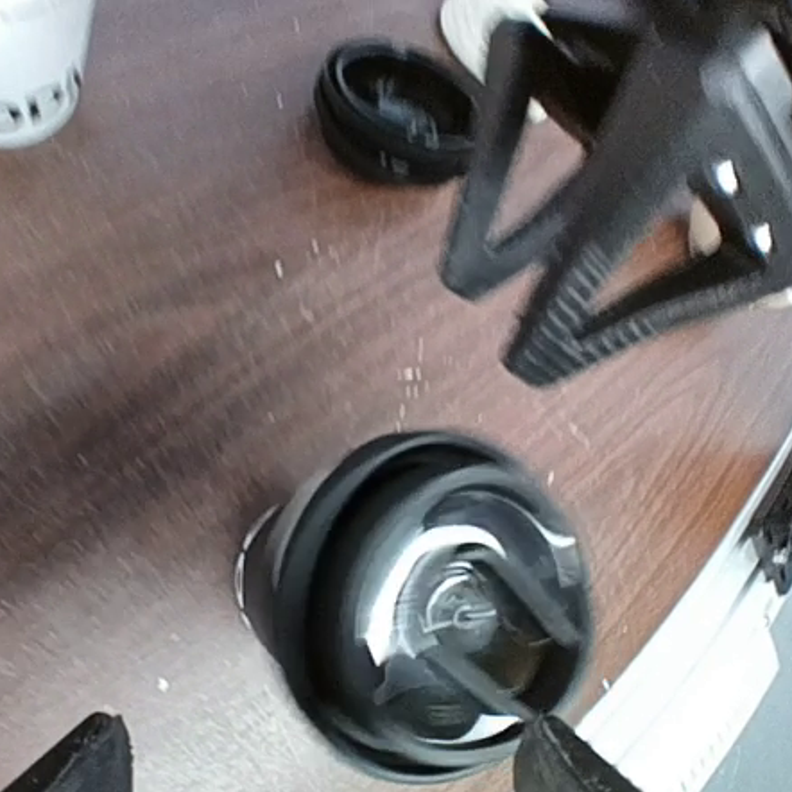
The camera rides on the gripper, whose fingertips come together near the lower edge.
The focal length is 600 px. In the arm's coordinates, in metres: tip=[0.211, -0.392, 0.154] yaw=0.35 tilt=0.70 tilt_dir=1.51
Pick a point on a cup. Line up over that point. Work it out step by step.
Cup: at (6, 54)
Spot straight below the gripper: (209, 646)
Error right in the image ≈ -0.099 m
Error up in the image ≈ 0.204 m
Image right, in the arm's axes = (cos(yaw), sin(yaw)) = (cos(0.35), sin(0.35)) = (0.939, 0.343)
Image up, in the arm's axes = (-sin(yaw), cos(yaw)) = (-0.343, 0.939)
Move = error right * image right + error up * image up = -0.099 * (0.939, 0.343) + 0.204 * (-0.343, 0.939) = (-0.163, 0.158) m
New position = tip + move = (0.211, -0.392) + (-0.163, 0.158) = (0.048, -0.234) m
Length of the move = sqrt((-0.163)^2 + 0.158^2) = 0.227 m
Lined up to begin with (within 0.02 m)? 0.227 >= 0.02, so no
